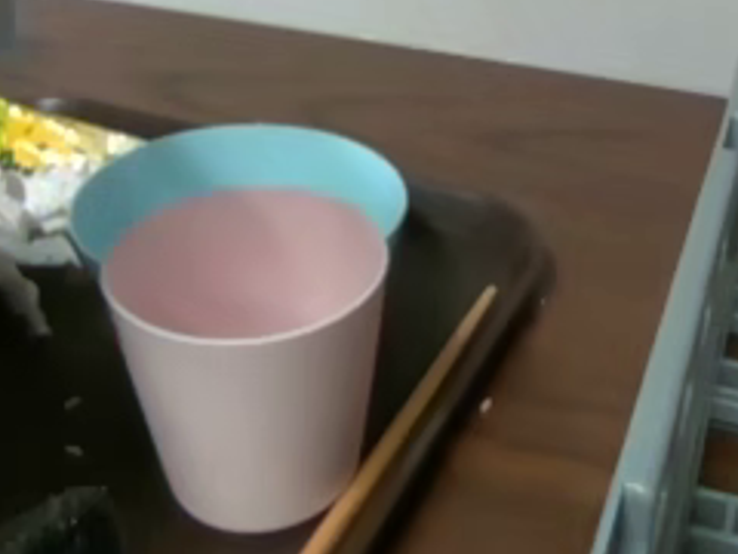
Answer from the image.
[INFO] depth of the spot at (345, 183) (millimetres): 409
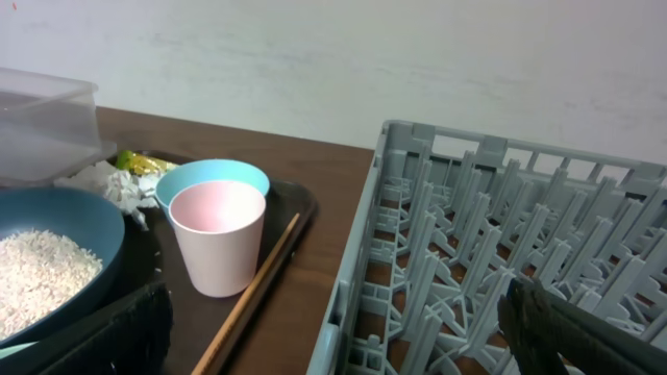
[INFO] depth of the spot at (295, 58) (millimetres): 570
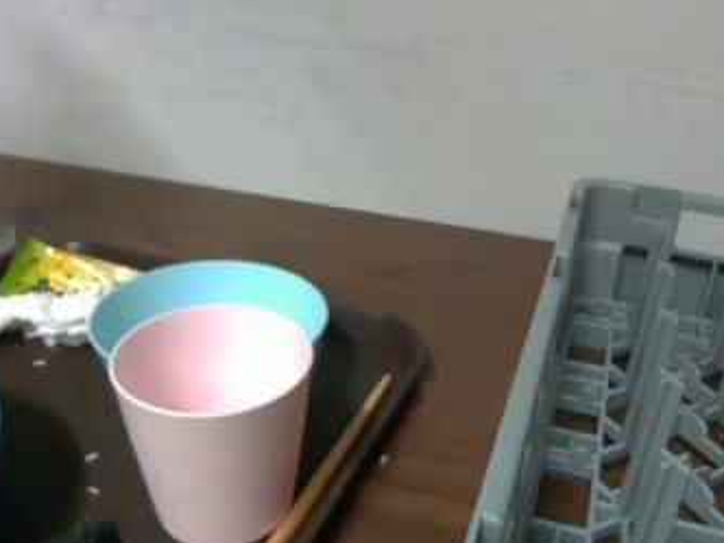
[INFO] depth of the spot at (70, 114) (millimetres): 702
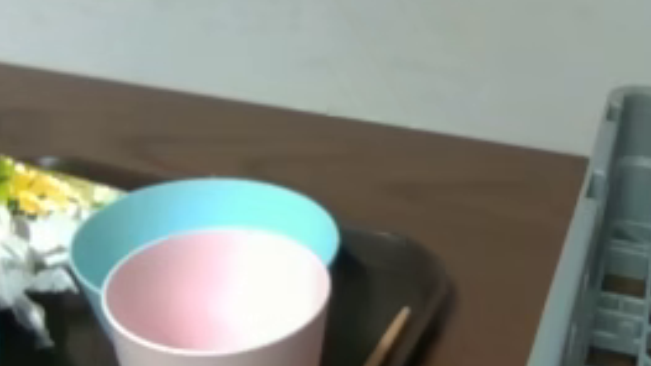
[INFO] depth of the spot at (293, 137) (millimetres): 619
